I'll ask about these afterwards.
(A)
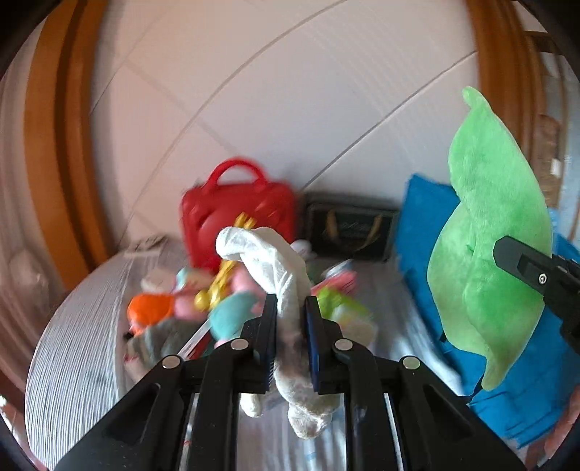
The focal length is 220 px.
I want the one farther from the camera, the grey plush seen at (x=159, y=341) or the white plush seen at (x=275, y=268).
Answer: grey plush
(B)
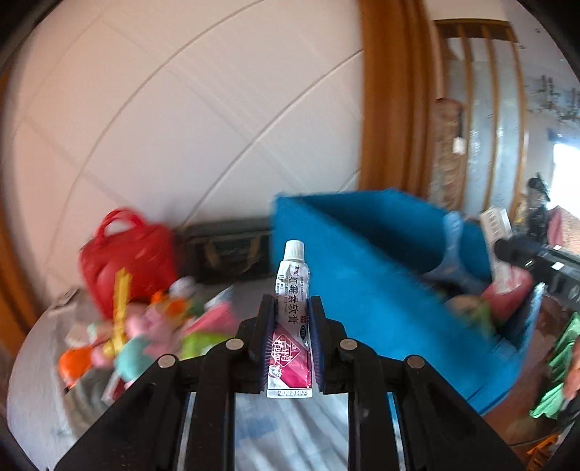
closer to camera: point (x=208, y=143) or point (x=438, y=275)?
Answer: point (x=438, y=275)
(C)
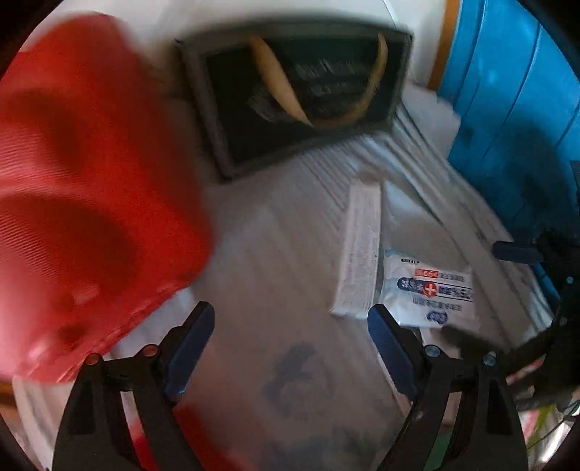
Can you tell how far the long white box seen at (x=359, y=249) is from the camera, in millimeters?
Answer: 198
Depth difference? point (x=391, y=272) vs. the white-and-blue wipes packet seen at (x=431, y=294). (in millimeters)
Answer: 24
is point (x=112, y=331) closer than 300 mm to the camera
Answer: Yes.
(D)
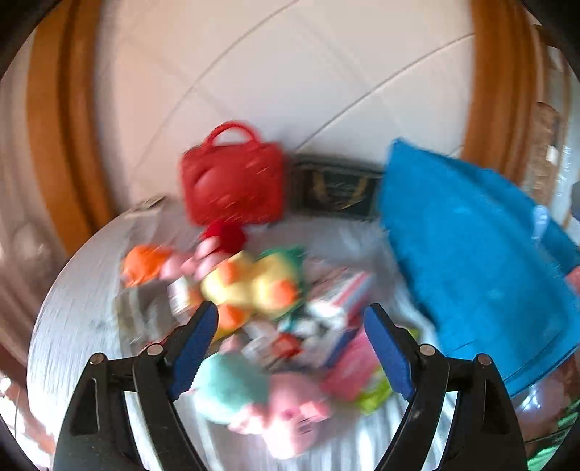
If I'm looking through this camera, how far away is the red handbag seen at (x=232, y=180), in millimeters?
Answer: 534
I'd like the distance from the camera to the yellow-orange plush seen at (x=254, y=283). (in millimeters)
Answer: 367
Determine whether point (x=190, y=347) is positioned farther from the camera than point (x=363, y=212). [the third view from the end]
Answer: No.
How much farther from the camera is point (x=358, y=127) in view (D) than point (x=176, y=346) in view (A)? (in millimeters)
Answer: 353
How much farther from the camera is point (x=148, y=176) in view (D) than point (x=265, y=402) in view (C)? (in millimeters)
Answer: 570
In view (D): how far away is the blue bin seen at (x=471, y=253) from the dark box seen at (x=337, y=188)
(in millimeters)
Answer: 468
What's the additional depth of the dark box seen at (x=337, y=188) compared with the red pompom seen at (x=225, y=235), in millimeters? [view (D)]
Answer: 170
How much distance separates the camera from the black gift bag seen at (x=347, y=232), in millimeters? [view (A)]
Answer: 604
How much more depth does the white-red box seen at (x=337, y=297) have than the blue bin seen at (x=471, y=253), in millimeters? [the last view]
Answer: 148
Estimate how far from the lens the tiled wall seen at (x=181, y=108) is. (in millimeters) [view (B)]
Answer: 522
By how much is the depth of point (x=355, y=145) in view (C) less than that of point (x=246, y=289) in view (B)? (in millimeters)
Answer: 396
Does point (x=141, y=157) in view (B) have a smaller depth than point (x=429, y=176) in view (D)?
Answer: No.
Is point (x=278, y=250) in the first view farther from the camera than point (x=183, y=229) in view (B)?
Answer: No.
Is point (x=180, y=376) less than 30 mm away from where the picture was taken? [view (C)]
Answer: No.
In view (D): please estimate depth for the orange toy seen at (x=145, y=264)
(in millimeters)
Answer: 408
